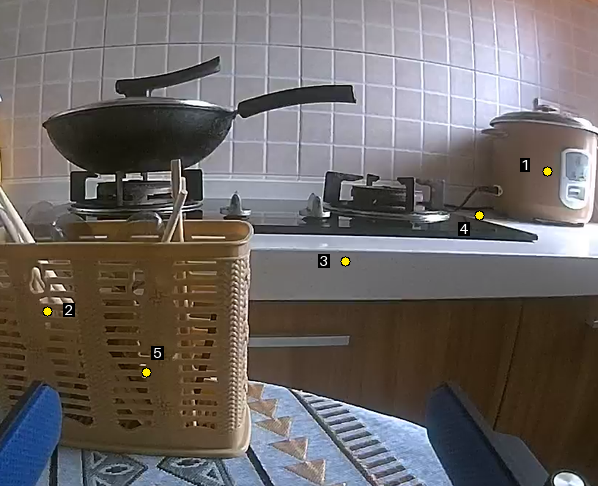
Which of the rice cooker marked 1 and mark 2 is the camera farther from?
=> the rice cooker marked 1
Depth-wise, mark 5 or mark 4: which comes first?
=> mark 5
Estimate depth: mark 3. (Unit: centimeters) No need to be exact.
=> about 43 centimetres
